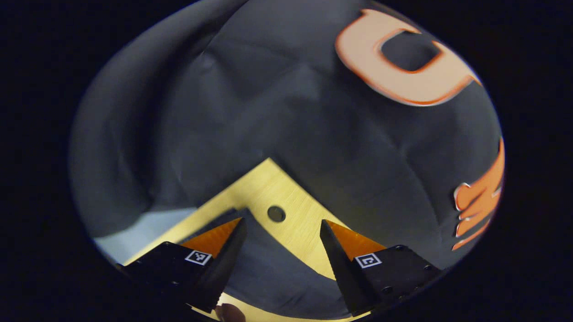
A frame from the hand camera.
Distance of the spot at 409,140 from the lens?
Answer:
approx. 0.247 meters
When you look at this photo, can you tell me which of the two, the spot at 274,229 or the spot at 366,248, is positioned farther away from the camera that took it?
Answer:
the spot at 274,229
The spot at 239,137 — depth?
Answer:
approx. 0.541 meters
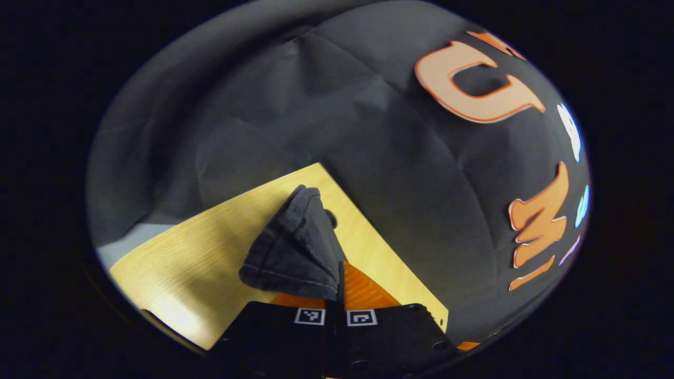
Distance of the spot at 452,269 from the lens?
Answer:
approx. 0.443 meters
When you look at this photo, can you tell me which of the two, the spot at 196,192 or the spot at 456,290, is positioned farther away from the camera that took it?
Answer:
the spot at 196,192
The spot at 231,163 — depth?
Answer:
approx. 0.514 meters
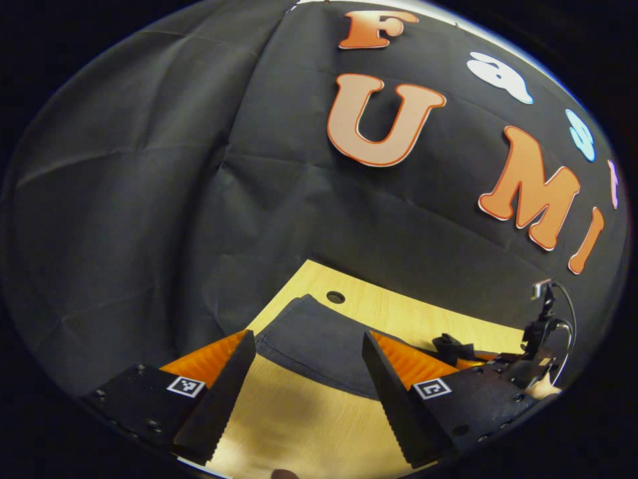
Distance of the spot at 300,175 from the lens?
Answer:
approx. 0.624 meters
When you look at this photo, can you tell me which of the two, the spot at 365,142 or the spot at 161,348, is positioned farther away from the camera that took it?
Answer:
the spot at 161,348
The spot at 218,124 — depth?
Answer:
approx. 0.471 meters
